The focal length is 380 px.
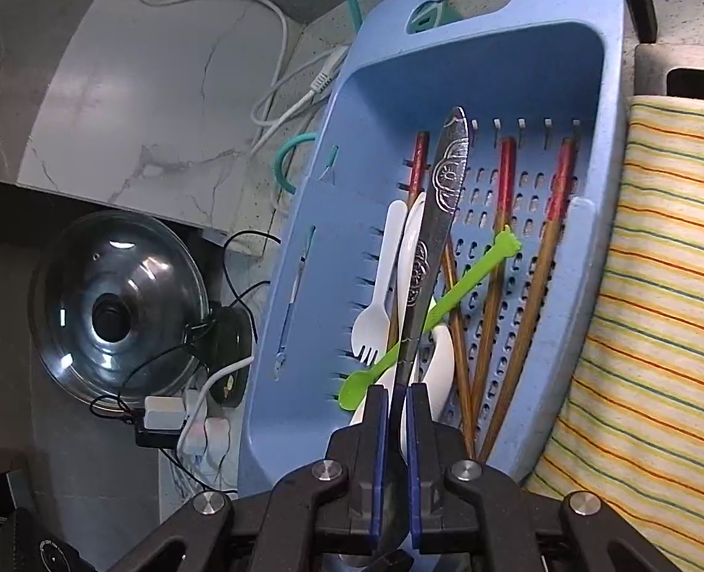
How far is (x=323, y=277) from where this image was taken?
247 millimetres

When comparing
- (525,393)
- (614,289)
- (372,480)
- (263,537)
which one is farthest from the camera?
(614,289)

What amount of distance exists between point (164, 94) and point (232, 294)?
10.70 inches

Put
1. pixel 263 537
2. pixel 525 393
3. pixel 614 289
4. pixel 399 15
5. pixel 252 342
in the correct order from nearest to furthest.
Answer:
1. pixel 263 537
2. pixel 525 393
3. pixel 614 289
4. pixel 399 15
5. pixel 252 342

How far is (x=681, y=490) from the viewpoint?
0.271ft

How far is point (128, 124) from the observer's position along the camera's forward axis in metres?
0.335

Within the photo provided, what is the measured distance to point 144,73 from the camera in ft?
1.076

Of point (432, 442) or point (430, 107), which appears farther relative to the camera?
point (430, 107)

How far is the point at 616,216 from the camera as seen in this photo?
0.122 m

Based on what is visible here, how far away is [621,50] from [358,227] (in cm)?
19.0

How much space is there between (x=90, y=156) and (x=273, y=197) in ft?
0.731

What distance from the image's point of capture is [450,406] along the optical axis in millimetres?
202

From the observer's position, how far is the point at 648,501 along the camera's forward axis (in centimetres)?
9.1

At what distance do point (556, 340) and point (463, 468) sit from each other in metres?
0.045

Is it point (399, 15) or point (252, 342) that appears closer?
point (399, 15)

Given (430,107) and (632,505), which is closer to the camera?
(632,505)

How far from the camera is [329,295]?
0.252 meters

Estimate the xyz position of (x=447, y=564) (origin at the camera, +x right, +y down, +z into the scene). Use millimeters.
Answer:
(31, 101, 107)

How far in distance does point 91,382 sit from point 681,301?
0.685 m

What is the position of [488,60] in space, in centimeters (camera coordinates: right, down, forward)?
(6.2, -10.9, 15.0)

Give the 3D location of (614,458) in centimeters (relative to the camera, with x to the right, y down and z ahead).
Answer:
(9.7, 6.6, 10.7)

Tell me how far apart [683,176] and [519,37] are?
0.089 m

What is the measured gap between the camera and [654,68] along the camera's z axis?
13.6 cm
